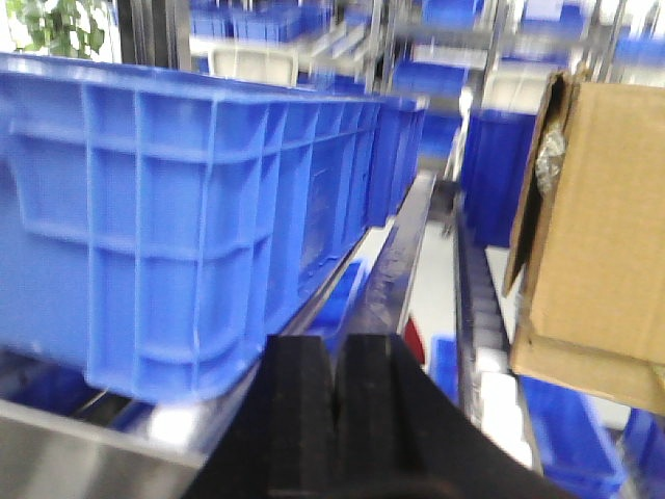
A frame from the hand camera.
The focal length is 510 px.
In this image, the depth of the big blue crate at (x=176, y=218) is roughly 25 centimeters.
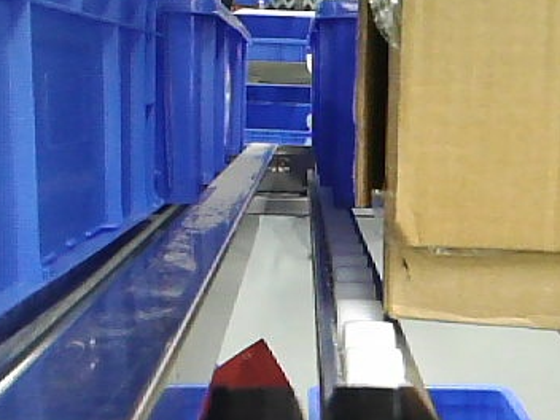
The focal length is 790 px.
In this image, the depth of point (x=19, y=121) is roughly 35 centimeters.
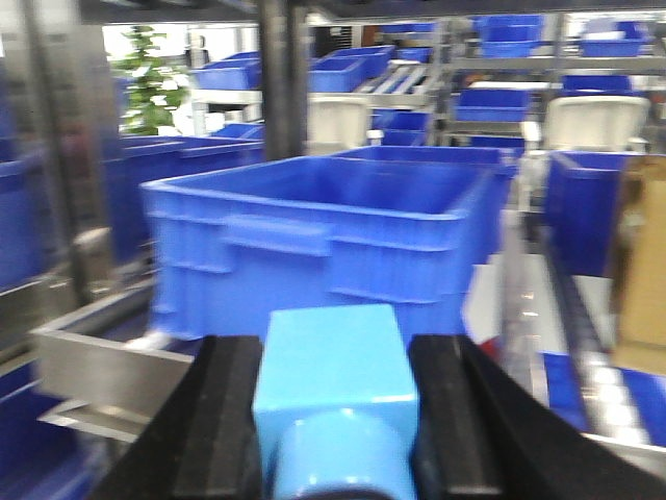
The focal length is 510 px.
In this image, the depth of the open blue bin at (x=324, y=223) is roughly 46 centimeters.
